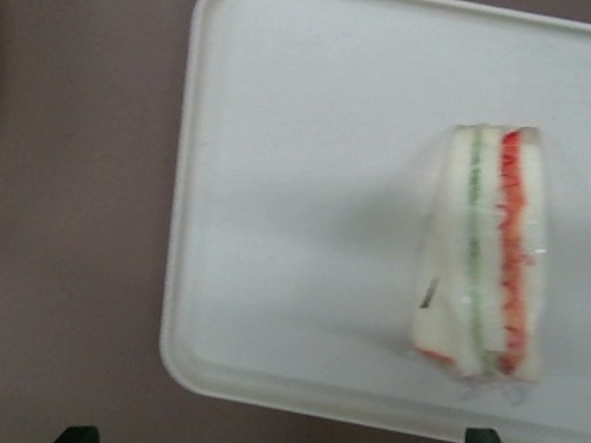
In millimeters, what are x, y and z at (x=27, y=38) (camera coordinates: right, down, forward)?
(-157, -108, 375)

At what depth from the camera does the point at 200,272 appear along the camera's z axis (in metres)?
0.399

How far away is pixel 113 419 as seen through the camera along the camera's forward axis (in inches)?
17.19

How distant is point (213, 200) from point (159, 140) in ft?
0.159

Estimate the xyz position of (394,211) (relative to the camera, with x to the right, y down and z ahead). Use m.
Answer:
(0.061, -0.006, 0.372)

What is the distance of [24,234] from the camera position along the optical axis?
40.8 cm

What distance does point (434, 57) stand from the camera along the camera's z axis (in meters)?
0.347

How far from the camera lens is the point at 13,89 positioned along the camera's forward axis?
0.384 meters

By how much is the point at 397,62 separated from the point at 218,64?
0.341 ft

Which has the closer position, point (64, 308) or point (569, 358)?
point (569, 358)

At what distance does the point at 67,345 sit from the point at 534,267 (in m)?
0.308

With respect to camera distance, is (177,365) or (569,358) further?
(177,365)

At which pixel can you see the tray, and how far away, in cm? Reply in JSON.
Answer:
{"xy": [297, 167], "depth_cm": 37.3}

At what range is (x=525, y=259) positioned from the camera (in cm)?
29.8

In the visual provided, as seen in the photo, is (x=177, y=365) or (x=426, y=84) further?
(x=177, y=365)

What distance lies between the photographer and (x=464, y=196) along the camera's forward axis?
0.323 meters

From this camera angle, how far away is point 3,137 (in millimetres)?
393

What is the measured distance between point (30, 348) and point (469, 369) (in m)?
0.296
